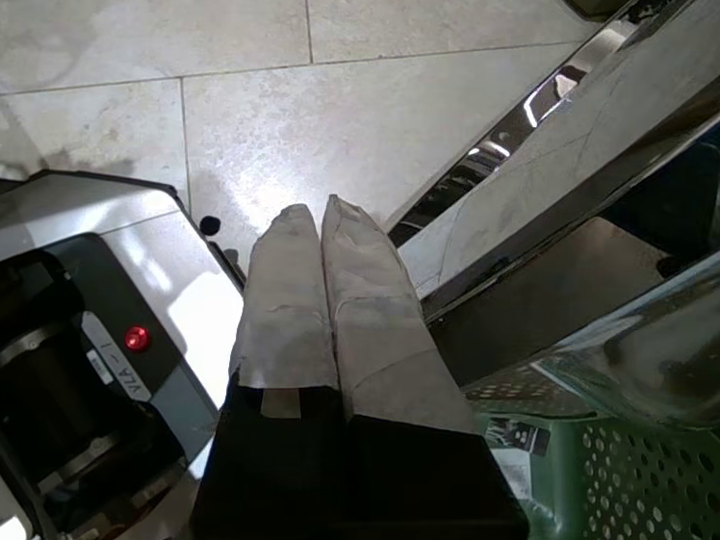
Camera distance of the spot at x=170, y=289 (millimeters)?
665 mm.
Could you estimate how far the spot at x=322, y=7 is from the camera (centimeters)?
96.6 cm.
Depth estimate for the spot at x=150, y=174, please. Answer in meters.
0.920 m.
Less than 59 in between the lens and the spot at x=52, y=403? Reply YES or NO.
YES.
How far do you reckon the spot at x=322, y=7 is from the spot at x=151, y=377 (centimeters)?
63.8 cm.
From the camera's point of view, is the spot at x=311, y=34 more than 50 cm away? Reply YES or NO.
YES.
